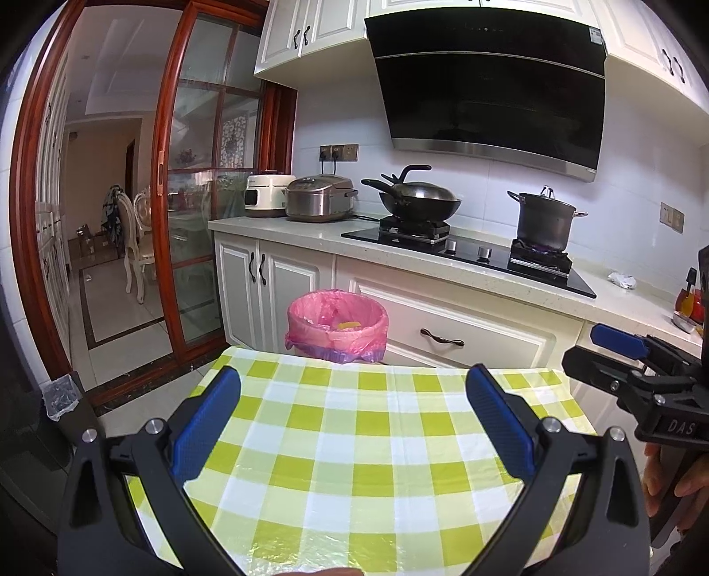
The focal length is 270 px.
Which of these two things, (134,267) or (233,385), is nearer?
(233,385)

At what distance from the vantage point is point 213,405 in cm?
8.6

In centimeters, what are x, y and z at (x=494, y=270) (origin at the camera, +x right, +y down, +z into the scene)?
(35.0, -5.2, 61.7)

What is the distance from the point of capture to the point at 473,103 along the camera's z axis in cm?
76.4

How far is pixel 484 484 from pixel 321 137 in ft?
5.375

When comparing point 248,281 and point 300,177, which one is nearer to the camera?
point 248,281

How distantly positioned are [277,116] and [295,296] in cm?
121.1

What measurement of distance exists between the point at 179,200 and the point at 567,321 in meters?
1.634

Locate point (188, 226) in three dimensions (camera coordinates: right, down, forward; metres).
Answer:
(-0.881, -0.348, 1.239)

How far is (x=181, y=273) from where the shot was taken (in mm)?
1265

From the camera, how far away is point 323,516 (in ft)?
0.830

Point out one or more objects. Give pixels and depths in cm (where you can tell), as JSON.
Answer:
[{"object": "lidded stockpot", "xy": [545, 219], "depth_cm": 64.4}, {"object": "crumpled white wad", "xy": [621, 280]}, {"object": "wok", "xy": [419, 200], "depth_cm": 81.5}, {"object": "pink-lined trash bin", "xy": [337, 326]}, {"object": "black hob", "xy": [470, 257], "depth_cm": 69.7}, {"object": "table", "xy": [355, 443], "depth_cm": 37.6}]

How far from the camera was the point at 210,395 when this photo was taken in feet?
0.282

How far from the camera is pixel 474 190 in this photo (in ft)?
3.462

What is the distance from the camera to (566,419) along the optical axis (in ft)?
1.268

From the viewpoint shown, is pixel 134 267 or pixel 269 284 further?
pixel 134 267

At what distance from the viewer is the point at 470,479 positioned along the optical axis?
0.996 ft

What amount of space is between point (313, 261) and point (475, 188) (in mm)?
765
